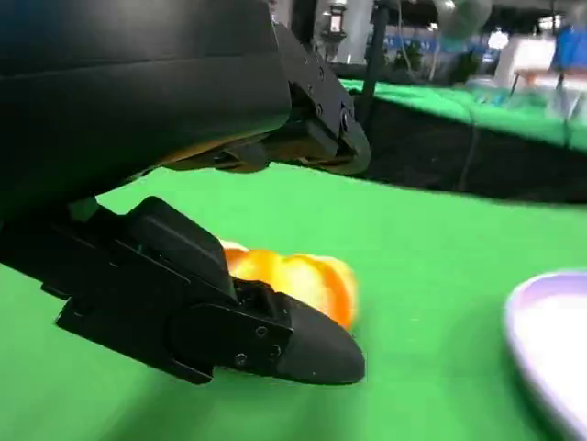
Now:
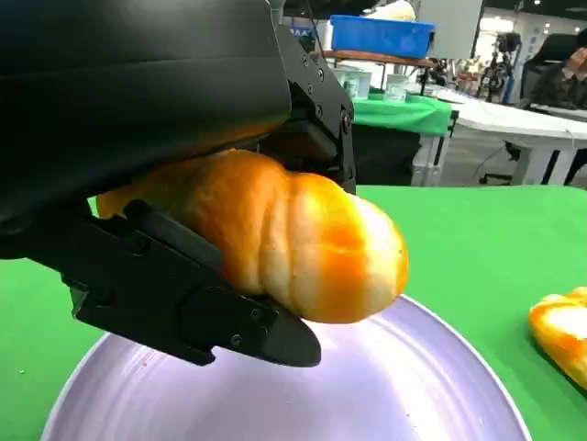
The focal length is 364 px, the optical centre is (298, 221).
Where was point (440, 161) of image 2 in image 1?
out of view
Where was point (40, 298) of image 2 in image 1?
[377, 268]
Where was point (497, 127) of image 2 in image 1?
out of view
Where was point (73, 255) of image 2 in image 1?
on the gripper
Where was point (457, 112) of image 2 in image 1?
out of view
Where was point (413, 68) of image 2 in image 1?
out of view
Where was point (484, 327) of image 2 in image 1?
out of view
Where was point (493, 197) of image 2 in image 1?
out of view
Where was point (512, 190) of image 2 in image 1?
out of view
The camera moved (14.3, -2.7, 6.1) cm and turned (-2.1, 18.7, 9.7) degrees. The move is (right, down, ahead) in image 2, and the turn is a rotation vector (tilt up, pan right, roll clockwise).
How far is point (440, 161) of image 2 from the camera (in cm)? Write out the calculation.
Same point in image 1: out of view, so can't triangulate
Depth by eye ≈ 87.9 cm
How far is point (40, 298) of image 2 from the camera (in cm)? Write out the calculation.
Same point in image 1: (377, 268)
Lens distortion: small
Corrected for the turn = (377, 268) rotated by (2.1, -18.7, -9.7) degrees = (263, 250)
Disparity in x = 263 - 40 = 223 px
Pixels from centre = 263 - 298 = -35 px
Depth = (focal length · move right - pixels from centre · move ahead) / disparity = (364 · 14.3 - (-35) · 6.1) / 223 = (5205.2 - (-213.5)) / 223 = 5418.7 / 223 = 24.3 cm
